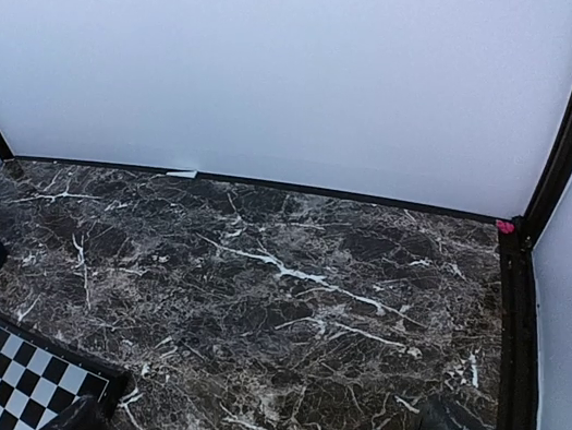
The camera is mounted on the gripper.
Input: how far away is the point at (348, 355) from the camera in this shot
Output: The depth is 38.0 centimetres.
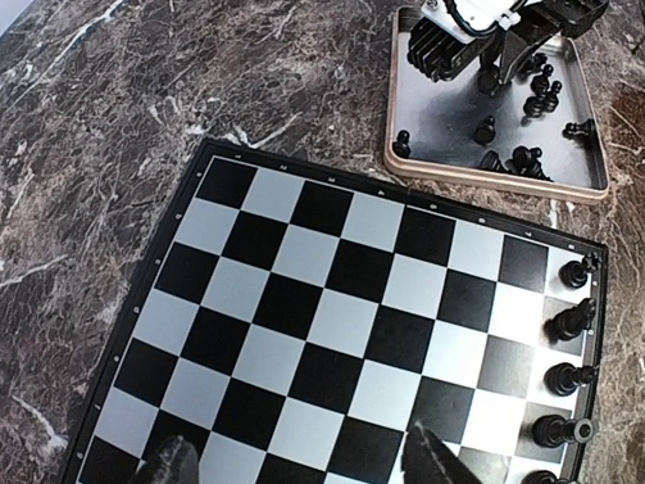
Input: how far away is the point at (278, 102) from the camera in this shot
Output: The depth is 31.7 centimetres.
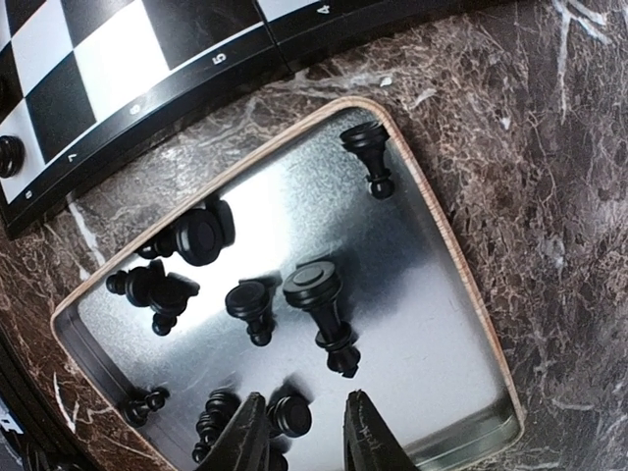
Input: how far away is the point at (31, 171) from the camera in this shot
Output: The depth is 10.1 centimetres.
